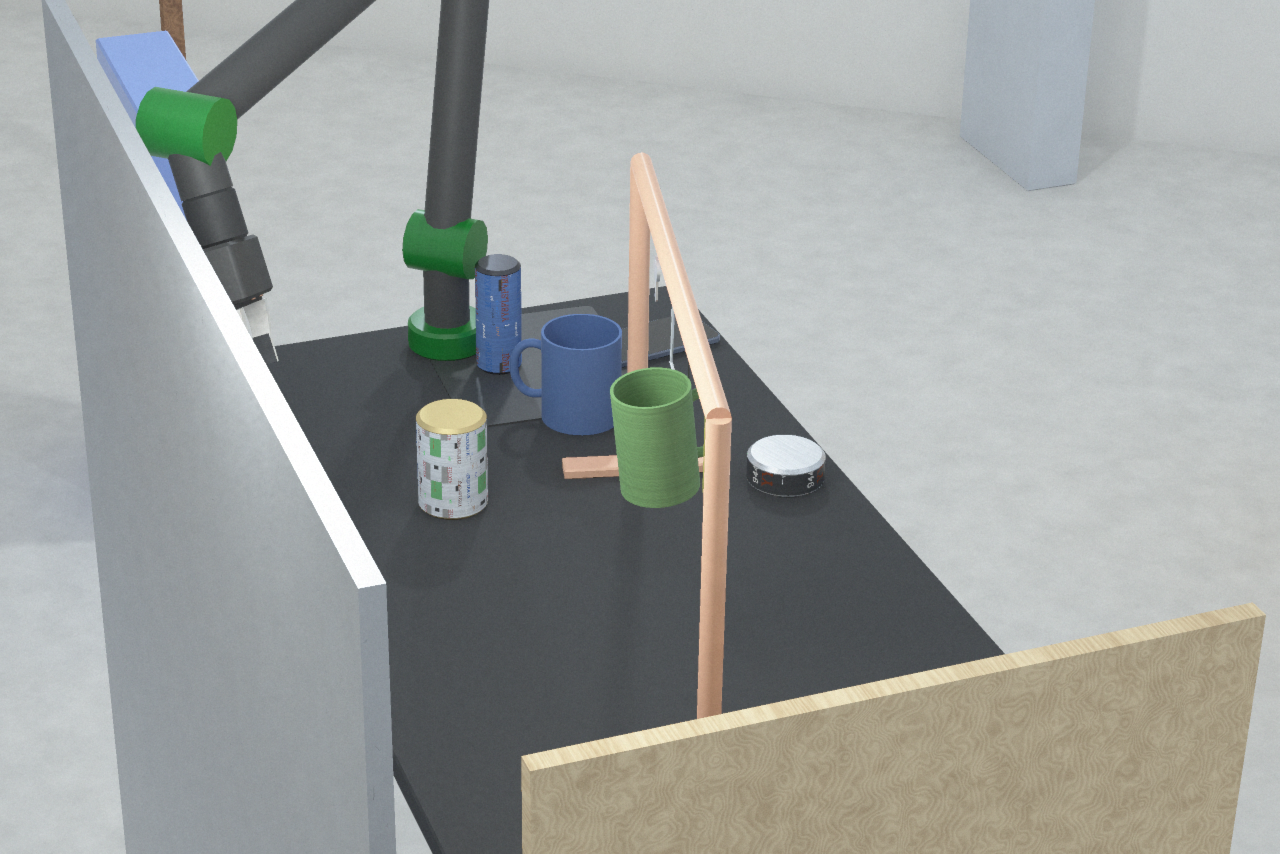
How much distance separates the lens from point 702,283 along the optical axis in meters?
5.291

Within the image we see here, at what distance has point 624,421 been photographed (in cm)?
241.7

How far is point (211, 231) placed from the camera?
267.3cm

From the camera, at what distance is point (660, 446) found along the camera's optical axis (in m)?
2.419

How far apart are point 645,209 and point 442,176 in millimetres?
489

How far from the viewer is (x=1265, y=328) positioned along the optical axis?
16.902 ft

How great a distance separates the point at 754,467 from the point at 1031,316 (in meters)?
2.422

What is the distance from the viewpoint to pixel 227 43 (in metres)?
6.418

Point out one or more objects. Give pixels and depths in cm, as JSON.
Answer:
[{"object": "can", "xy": [497, 312], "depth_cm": 305.3}]

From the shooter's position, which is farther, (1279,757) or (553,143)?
(553,143)

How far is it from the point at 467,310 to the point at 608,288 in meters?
2.145

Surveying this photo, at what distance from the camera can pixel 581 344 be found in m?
3.015

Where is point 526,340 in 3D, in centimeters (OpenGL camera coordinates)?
(-12.7, 9.7, -297.2)

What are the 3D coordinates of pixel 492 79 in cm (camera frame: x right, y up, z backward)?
(-34.6, 81.6, -623.7)

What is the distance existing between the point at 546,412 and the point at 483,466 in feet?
0.658

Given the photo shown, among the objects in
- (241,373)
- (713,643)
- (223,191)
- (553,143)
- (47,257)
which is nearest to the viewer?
(241,373)

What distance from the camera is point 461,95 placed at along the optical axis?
3.023 m

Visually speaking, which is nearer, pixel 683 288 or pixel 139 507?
pixel 683 288
